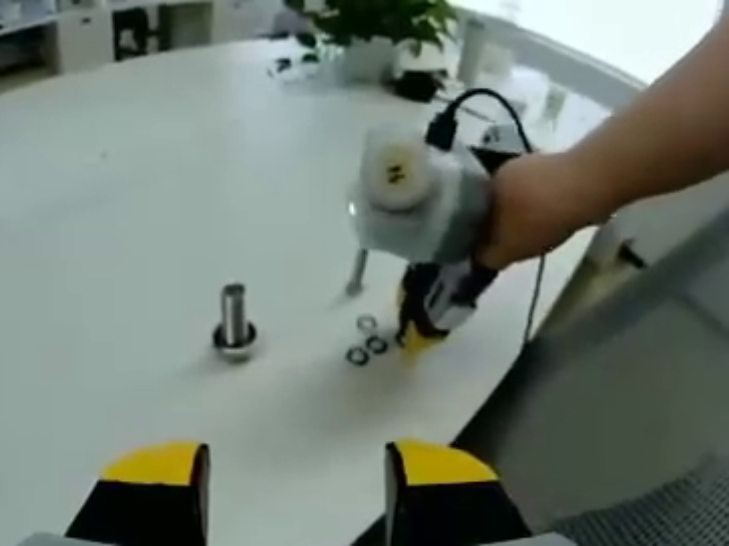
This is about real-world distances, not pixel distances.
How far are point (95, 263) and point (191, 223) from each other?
0.397 feet

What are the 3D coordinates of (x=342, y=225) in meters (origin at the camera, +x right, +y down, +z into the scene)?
(-0.025, -0.055, 0.496)

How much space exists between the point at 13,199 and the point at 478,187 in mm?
564

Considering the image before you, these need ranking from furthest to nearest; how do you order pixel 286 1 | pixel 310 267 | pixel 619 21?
pixel 619 21 > pixel 286 1 > pixel 310 267

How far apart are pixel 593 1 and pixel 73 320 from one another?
265.9cm

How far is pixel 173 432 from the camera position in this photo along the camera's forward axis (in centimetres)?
26.7

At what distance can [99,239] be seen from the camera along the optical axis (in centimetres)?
39.7

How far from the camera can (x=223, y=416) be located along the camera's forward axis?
0.944 feet

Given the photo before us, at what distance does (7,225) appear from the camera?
38.0 cm

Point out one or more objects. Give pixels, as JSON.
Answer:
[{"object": "mesh chair", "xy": [707, 528]}]

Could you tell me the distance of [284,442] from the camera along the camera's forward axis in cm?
28.3

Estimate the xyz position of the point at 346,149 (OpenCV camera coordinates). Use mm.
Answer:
(-26, -198, 665)

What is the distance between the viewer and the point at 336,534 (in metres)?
0.24

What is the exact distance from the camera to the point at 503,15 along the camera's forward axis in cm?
213.8

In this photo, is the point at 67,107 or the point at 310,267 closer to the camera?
the point at 310,267

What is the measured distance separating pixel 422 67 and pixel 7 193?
3.401 feet

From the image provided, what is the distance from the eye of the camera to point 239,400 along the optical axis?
0.986ft

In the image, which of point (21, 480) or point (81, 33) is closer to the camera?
point (21, 480)
